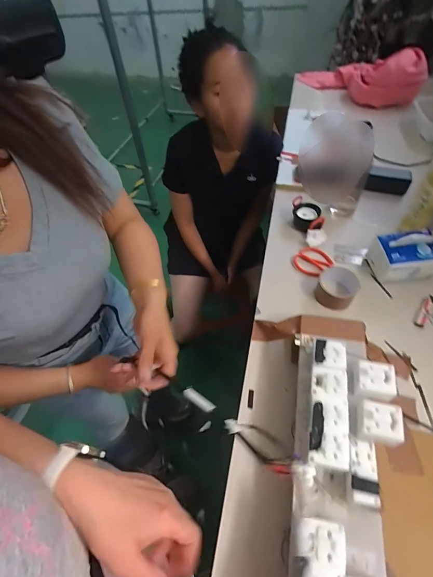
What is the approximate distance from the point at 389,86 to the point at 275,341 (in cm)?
117.0

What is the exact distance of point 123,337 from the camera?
32.78 inches

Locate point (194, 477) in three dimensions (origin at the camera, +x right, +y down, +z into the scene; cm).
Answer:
(-8.5, 72.5, 119.2)

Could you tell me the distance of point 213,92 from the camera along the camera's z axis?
0.820 metres

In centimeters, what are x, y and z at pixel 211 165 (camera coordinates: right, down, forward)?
(-1.9, -42.5, 107.5)

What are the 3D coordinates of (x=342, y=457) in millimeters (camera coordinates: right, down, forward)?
(166, 222, 407)

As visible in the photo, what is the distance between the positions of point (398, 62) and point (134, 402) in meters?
1.659

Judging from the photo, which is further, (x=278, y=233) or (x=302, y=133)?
(x=302, y=133)

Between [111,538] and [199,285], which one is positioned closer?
[111,538]

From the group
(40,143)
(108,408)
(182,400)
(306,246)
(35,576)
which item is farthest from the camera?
(182,400)

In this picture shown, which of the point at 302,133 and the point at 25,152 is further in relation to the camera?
the point at 302,133

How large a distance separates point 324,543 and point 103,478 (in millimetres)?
261

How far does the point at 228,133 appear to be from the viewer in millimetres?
1001

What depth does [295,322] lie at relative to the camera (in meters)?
0.600

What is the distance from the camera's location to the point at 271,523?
17.51 inches

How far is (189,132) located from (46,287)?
2.433 feet

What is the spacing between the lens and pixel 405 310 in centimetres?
67.4

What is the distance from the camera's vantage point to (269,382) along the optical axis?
23.16 inches

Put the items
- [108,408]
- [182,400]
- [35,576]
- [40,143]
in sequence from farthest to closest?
[182,400]
[108,408]
[40,143]
[35,576]

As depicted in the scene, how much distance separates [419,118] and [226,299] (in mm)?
994

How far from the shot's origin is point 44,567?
0.215 m

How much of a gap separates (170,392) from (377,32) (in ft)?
7.084

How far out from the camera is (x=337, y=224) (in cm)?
85.9
